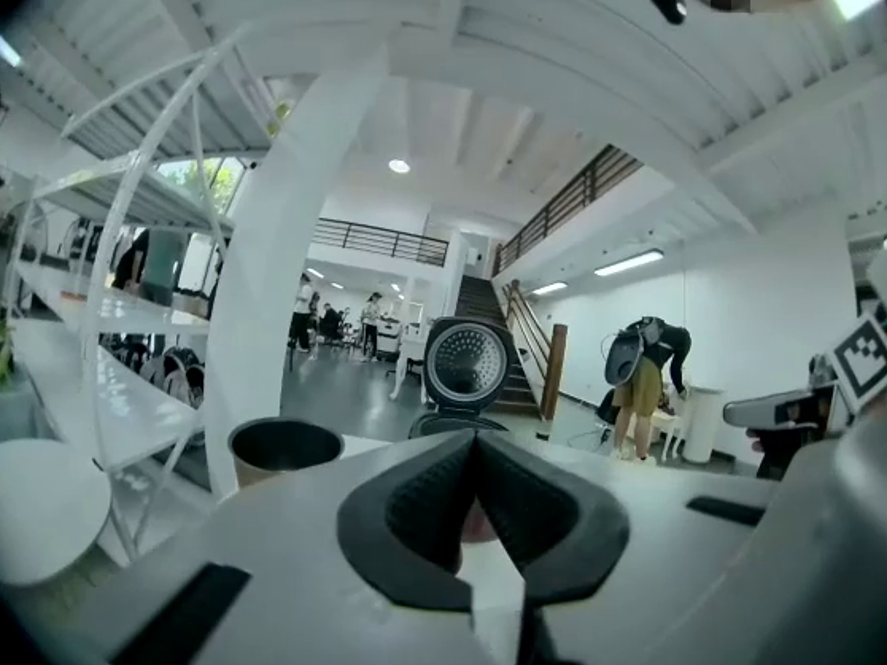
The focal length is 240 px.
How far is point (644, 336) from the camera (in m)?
1.71
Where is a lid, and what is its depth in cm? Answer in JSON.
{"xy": [466, 369], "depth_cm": 68.8}
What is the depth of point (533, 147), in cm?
486.7
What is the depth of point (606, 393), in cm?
333.6
